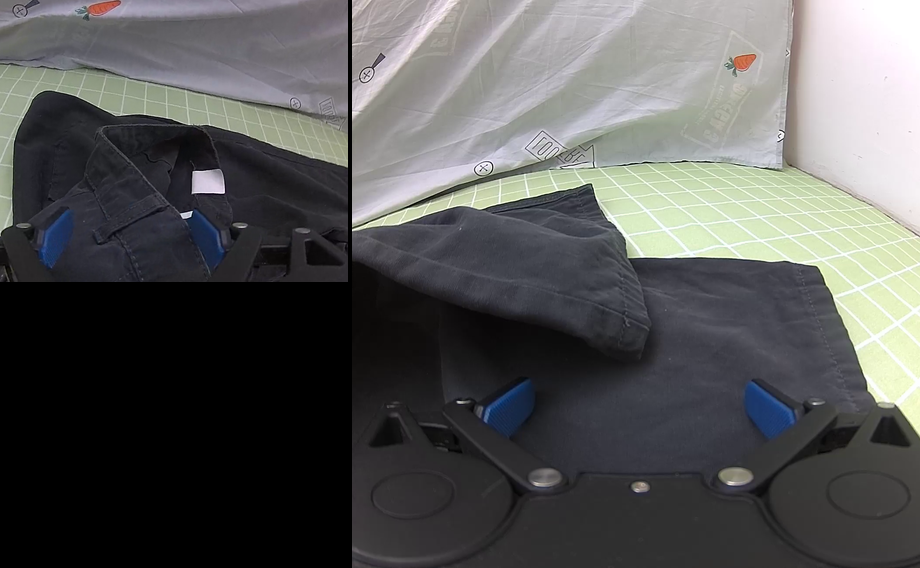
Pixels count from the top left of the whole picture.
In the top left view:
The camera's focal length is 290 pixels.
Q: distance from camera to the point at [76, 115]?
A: 37.4 centimetres
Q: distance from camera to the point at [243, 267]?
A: 7.5 centimetres
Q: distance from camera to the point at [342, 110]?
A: 61.0 centimetres
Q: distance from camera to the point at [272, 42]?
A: 52.4 centimetres
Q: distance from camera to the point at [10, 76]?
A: 44.1 centimetres
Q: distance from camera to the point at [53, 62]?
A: 49.0 centimetres
